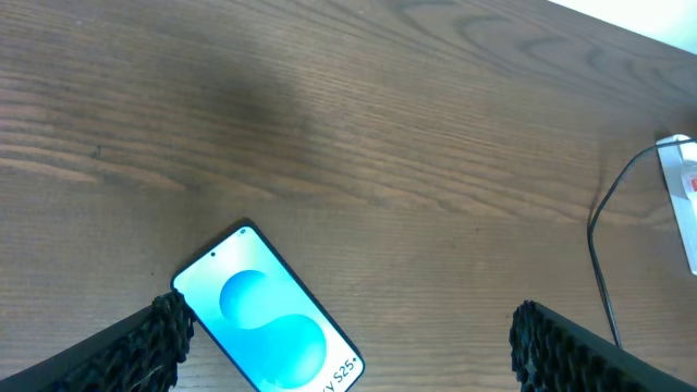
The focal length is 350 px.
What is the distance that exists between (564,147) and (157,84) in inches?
18.74

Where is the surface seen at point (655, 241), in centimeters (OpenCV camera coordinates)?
(41.6, 6.2, 47.9)

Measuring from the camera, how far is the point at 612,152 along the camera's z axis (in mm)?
497

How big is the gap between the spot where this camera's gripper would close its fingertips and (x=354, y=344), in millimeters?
227

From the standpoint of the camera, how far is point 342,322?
303mm

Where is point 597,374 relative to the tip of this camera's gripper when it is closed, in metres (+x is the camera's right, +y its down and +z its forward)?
(0.049, 0.001, -0.027)

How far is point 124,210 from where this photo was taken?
0.27 m

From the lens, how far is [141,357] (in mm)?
80

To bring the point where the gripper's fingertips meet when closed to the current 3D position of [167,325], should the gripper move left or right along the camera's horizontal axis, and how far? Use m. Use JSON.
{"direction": "left", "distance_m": 0.047}

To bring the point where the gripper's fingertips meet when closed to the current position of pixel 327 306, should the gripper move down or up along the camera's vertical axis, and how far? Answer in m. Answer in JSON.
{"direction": "down", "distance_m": 0.060}

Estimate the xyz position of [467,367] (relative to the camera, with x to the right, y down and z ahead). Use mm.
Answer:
(110, 162, 333)

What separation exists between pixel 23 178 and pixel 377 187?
0.910 feet

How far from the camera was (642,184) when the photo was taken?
502 millimetres

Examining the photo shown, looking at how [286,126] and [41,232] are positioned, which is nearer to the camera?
[41,232]

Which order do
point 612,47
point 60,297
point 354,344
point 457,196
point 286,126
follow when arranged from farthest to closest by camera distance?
point 612,47 → point 457,196 → point 286,126 → point 354,344 → point 60,297

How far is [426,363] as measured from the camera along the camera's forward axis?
320 millimetres

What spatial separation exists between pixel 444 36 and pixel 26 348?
48.9 centimetres

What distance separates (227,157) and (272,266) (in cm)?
10.2

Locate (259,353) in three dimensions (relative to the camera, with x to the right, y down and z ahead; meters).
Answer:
(-0.069, 0.119, 0.267)

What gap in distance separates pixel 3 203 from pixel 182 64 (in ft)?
0.55

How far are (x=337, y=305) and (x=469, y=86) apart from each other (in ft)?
1.00

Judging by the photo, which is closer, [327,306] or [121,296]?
[121,296]

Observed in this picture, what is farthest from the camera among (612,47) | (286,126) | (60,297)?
(612,47)

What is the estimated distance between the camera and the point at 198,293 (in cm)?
26.2

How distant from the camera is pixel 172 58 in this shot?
310mm

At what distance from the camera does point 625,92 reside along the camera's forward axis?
0.55 metres

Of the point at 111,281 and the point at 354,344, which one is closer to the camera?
the point at 111,281
